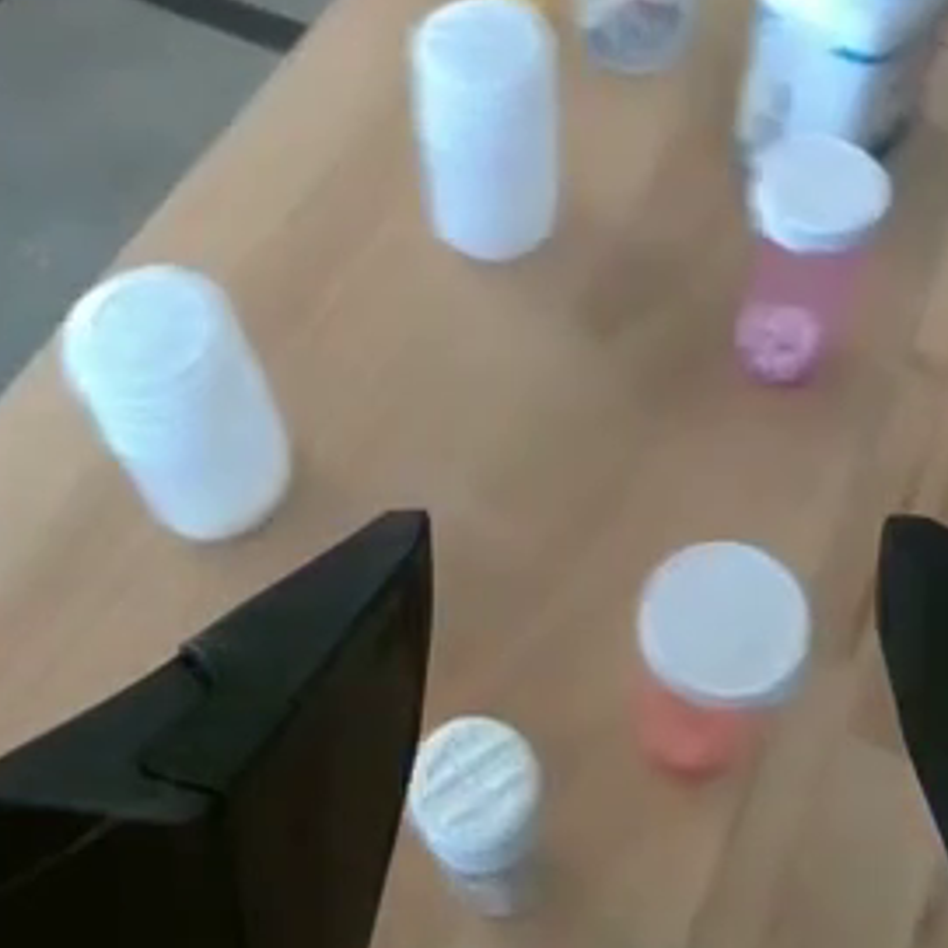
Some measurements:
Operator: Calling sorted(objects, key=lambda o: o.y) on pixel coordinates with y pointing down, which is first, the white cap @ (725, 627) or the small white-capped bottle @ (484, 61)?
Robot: the small white-capped bottle
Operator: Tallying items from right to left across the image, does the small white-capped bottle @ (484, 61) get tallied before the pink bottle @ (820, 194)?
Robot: no
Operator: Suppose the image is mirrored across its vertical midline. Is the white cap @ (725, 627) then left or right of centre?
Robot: left
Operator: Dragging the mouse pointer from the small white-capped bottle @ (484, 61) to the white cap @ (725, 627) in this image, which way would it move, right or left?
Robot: right
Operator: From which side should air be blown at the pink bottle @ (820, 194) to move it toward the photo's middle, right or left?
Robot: right
